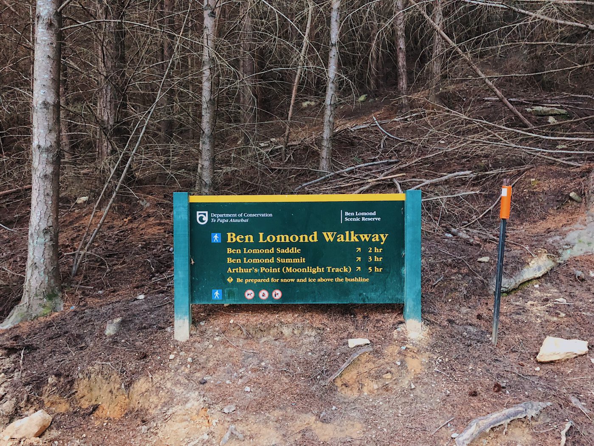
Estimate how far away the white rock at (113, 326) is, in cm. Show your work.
Opposite edges: (121, 317), (105, 335)
Physical size: about 24.2 cm
Apparent size = sqrt((121 - 105)^2 + (335 - 317)^2) = 24 px
Focal length: about 400 px
Depth = focal length * physical size / apparent size = 400 * 24.2 / 24 = 403.3 cm
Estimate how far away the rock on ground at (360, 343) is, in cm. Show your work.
Opposite edges: (348, 343), (369, 341)
Physical size: about 20.7 cm
Apparent size = sqrt((369 - 348)^2 + (343 - 341)^2) = 21 px
Depth = focal length * physical size / apparent size = 400 * 20.7 / 21 = 394.3 cm
